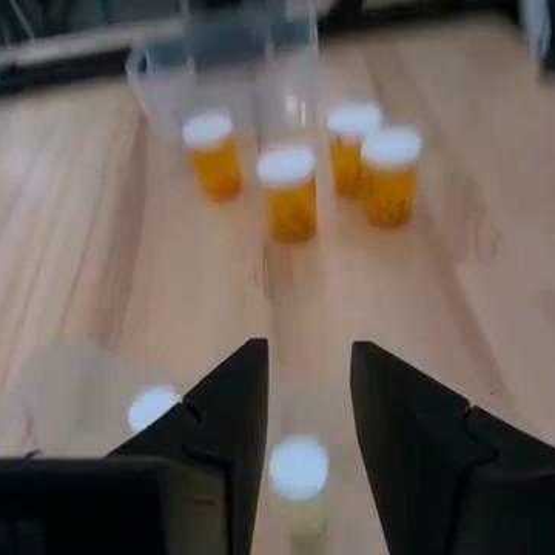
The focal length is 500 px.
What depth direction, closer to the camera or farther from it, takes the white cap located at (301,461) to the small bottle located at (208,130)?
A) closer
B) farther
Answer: B
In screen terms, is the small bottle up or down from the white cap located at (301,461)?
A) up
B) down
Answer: A
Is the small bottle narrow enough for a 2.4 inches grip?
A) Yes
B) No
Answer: A
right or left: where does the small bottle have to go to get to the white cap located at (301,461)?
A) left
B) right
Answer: B
